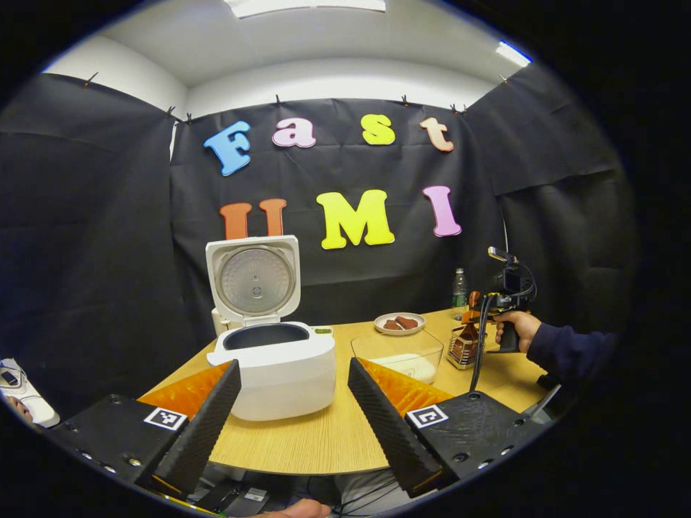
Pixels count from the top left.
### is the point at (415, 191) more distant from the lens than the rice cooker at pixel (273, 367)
yes

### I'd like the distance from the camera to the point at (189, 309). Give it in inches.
about 34.6 in

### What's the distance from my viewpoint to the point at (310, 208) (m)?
about 1.000 m

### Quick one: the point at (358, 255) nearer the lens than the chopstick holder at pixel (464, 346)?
no

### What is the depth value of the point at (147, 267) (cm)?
about 69.1 cm

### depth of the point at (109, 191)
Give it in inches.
about 19.5 in

